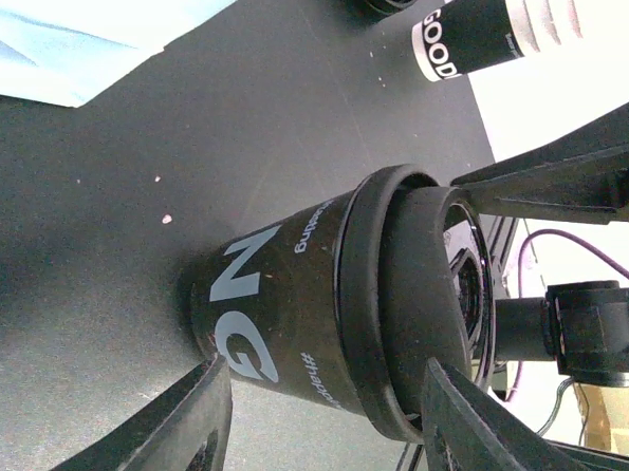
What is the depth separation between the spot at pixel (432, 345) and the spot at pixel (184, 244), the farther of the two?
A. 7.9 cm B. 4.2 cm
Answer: A
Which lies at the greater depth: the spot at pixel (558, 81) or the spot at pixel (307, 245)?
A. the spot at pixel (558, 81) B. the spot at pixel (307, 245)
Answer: A
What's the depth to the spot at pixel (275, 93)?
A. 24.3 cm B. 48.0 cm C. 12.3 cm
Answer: A
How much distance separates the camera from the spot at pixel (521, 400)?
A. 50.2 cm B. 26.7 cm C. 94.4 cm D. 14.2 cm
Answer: A
